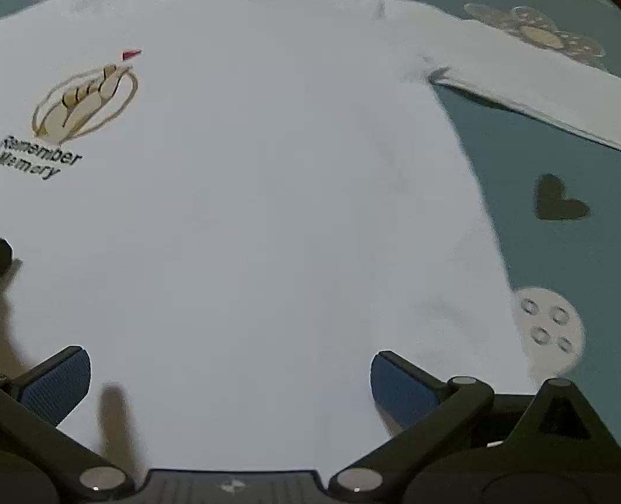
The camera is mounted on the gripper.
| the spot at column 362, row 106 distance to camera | 25.2 cm |
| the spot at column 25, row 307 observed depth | 16.7 cm |
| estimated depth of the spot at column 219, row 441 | 14.6 cm |
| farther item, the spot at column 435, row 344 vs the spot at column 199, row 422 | the spot at column 435, row 344 |
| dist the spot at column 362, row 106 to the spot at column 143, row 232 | 14.8 cm |
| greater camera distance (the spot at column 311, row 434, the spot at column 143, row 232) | the spot at column 143, row 232 |
